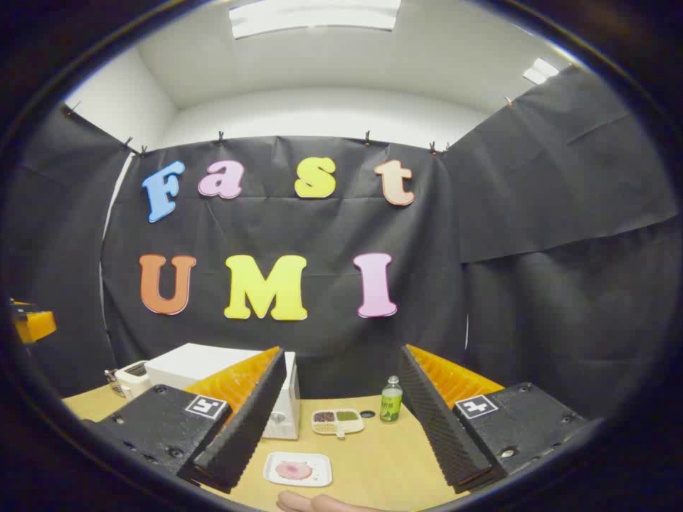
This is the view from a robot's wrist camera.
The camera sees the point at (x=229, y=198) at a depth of 0.91 m.
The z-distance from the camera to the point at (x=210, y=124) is 0.95 m.
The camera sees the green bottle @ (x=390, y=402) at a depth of 0.54 m.
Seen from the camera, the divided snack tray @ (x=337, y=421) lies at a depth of 0.55 m.
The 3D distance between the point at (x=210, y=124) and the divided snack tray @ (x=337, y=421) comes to 1.70 m.
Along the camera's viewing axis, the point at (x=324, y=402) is 0.72 m out.
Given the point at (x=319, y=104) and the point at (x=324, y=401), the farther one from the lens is the point at (x=319, y=104).
